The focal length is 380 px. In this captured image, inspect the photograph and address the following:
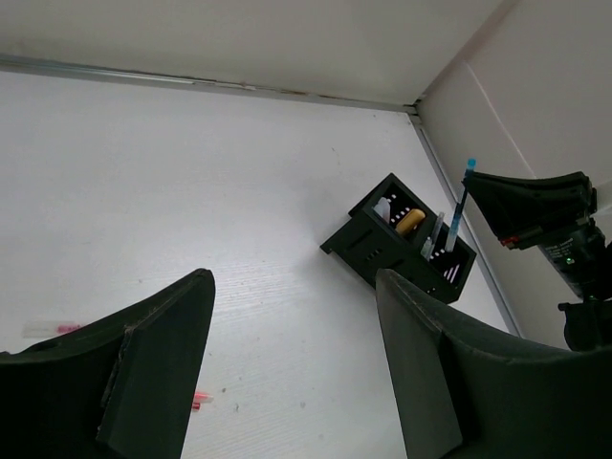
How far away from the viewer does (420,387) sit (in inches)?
3.58

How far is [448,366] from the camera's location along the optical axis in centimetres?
7.3

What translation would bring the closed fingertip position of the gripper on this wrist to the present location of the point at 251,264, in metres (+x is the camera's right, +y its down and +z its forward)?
(-0.077, 0.027, 0.401)

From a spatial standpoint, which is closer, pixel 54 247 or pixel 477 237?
pixel 54 247

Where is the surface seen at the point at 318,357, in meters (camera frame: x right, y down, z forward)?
(0.015, 0.174, 0.532)

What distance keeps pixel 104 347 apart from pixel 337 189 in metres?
0.634

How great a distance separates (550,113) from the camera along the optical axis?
0.702 meters

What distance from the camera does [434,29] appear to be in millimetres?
740

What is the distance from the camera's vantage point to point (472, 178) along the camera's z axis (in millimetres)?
445

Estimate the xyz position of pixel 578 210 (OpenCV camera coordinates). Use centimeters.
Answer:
(28.3, -2.5, 38.8)

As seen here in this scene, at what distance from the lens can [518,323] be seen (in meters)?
0.776

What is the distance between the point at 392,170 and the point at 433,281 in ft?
1.077

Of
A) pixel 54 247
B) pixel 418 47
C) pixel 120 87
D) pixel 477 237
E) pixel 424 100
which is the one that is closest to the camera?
pixel 54 247

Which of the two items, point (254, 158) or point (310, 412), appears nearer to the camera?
point (310, 412)

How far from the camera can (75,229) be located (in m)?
0.464

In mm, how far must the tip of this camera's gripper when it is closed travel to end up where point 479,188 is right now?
368

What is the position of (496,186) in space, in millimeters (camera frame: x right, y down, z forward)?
(218, -56, 432)

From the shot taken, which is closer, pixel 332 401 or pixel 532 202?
pixel 532 202

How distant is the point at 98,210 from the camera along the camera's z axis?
487mm

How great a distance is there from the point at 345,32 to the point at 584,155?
19.04 inches

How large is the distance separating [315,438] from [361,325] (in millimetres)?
177

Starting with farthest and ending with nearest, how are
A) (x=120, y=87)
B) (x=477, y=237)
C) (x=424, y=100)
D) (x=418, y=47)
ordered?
(x=424, y=100) → (x=477, y=237) → (x=418, y=47) → (x=120, y=87)

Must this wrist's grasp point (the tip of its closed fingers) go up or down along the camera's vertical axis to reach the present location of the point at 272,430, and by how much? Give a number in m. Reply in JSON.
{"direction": "down", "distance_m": 0.227}

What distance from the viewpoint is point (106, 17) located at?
522 millimetres

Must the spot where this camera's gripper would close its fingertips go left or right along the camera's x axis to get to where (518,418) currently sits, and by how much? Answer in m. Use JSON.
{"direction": "right", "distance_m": 0.037}

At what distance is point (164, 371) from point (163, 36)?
0.618 meters

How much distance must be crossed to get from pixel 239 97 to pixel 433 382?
2.257ft
